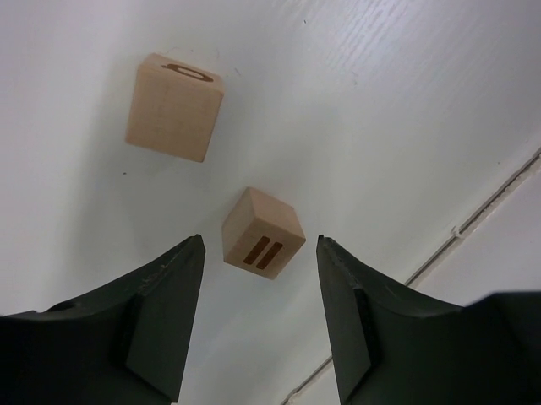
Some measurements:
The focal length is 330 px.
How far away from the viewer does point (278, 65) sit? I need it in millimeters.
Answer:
I'd estimate 144 millimeters.
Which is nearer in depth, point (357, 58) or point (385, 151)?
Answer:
Looks like point (357, 58).
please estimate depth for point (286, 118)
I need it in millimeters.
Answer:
About 157 millimeters.
